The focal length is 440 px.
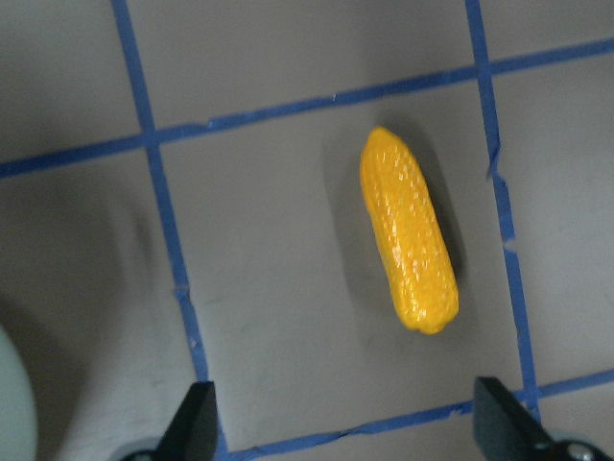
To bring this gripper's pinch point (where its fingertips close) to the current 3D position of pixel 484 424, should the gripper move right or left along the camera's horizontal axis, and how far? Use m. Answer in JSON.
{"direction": "right", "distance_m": 0.043}

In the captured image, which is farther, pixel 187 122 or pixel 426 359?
pixel 426 359

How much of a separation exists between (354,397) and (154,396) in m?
0.146

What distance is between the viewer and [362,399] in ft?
1.075

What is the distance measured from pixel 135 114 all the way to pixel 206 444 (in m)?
0.235

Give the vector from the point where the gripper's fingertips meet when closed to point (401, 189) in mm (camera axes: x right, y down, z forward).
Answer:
(45, -84, 122)

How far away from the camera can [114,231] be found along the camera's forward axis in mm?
308

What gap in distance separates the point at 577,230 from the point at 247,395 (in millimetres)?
268

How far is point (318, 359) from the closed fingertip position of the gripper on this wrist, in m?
0.168

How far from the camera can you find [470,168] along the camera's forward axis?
31.4 centimetres

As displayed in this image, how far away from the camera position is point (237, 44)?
0.976ft

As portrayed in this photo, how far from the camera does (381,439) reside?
33.2 cm

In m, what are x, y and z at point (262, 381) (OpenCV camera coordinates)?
(-0.037, 0.113, 0.323)

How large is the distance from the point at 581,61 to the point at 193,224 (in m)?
0.293

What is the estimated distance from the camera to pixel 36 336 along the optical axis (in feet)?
1.027

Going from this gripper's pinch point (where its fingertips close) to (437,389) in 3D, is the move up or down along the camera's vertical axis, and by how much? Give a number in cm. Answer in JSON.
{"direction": "down", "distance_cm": 6.0}

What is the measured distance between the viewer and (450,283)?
287 millimetres

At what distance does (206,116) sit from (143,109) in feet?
0.140

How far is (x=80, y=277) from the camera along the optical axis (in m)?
0.310

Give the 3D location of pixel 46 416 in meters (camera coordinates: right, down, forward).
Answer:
(-0.193, 0.137, 0.319)

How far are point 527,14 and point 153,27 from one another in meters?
0.254

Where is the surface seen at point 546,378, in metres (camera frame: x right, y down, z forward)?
(0.175, 0.114, 0.332)

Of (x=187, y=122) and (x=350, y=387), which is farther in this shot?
(x=350, y=387)

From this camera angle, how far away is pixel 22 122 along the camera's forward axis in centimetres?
29.7
